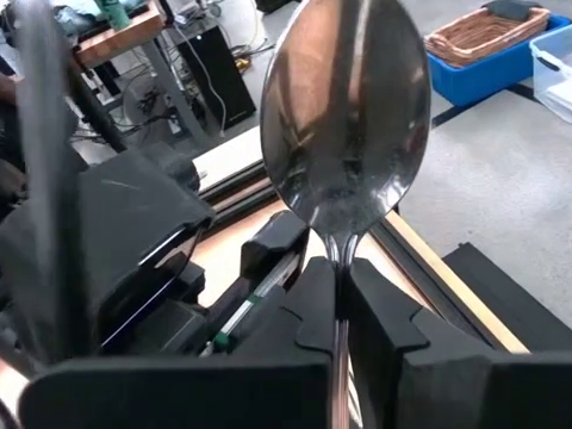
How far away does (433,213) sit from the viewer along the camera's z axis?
148.1cm

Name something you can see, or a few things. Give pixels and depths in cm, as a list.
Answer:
- spoon (346,119): 9.2 cm

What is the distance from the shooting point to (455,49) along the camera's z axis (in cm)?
180.2

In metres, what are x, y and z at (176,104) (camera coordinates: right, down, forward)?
(-0.522, -0.529, 1.880)

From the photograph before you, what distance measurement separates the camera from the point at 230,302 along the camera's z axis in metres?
0.168

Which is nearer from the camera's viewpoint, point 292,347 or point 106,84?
point 292,347

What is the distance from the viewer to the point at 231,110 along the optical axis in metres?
2.407

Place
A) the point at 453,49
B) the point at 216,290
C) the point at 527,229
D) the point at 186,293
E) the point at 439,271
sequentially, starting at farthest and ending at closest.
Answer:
the point at 453,49, the point at 527,229, the point at 216,290, the point at 439,271, the point at 186,293

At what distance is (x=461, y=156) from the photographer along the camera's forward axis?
5.388ft

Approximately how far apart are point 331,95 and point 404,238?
0.320 meters

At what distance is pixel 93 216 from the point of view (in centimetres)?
11.6

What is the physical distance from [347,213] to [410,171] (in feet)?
0.062

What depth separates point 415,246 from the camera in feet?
1.243

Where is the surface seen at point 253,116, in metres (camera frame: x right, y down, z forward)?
(-0.205, -0.623, 2.470)

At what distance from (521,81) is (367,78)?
2185mm

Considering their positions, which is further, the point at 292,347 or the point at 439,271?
the point at 439,271

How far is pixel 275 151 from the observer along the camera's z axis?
9.6cm

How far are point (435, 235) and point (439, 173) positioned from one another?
0.337m
